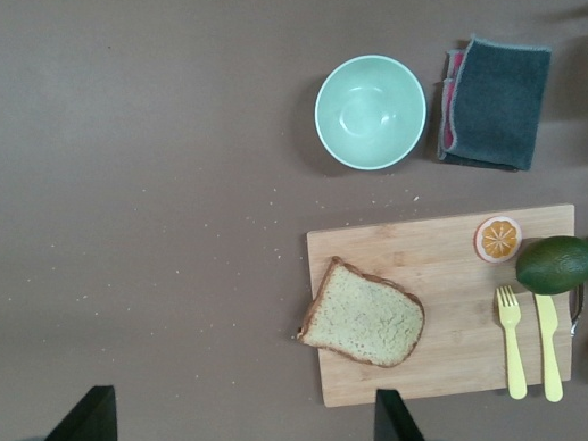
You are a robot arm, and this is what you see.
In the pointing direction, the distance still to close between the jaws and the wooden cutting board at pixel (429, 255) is 382mm.
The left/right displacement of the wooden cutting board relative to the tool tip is 201mm right.
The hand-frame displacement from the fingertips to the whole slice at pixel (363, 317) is 118mm right, 80mm down and 371mm forward.
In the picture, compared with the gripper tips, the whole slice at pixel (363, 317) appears higher.
